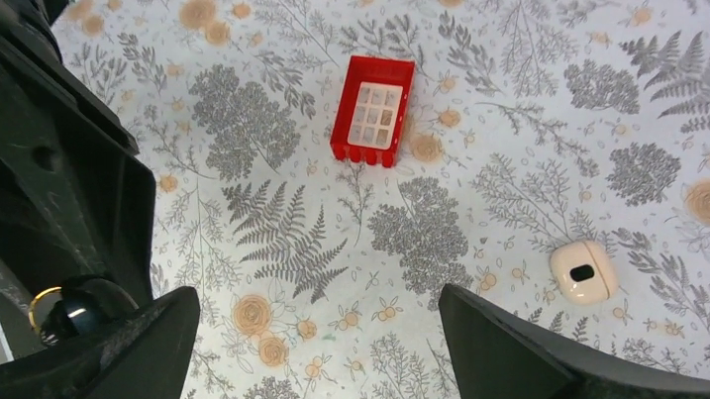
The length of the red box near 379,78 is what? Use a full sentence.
From one end to the other, the red box near 379,78 is roughly 102 mm.
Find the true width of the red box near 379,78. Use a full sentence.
The estimated width of the red box near 379,78 is 64 mm.
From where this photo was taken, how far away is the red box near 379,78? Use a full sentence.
In this image, the depth of the red box near 379,78 is roughly 440 mm.
